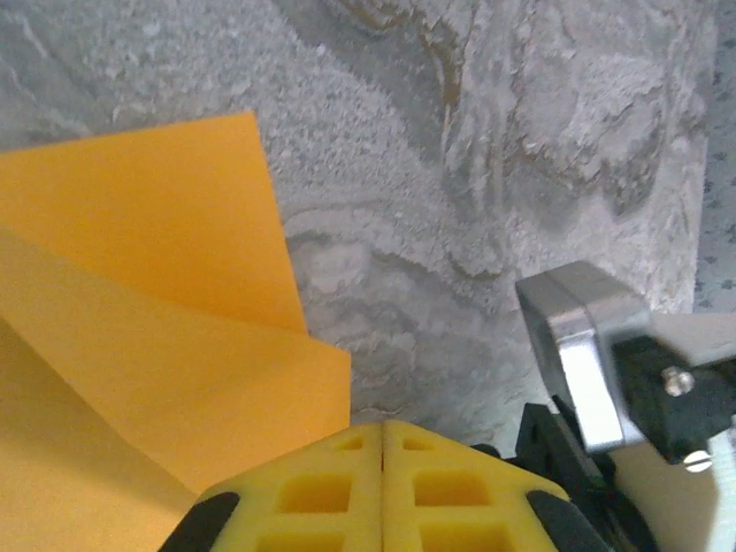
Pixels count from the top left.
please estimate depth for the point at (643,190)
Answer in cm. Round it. About 32 centimetres.
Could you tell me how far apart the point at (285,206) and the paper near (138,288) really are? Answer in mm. About 45 millimetres.
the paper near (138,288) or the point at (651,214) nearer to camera That's the paper near (138,288).
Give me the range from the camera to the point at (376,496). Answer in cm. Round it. About 6 centimetres from the camera.
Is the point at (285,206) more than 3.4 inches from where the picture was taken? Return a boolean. true
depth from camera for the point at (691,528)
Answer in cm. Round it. Looks like 12 centimetres.
